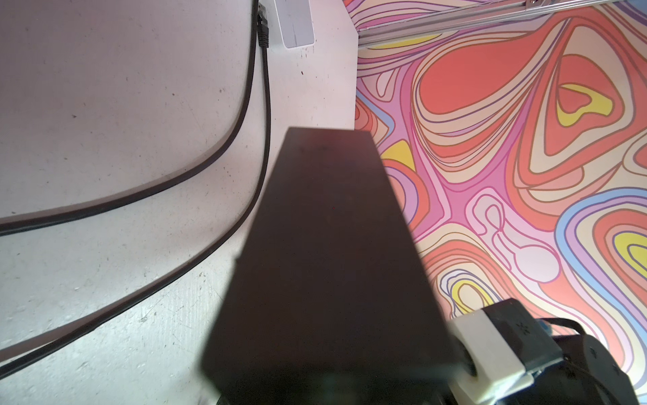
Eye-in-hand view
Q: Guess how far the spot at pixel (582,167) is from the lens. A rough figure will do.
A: about 20 in
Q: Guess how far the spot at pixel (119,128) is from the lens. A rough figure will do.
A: about 7 in
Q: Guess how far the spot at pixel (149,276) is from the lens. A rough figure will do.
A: about 8 in
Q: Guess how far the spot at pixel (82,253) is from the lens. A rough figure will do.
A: about 6 in
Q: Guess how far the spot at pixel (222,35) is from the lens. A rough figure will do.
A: about 9 in
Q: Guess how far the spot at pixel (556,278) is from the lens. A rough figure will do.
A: about 22 in
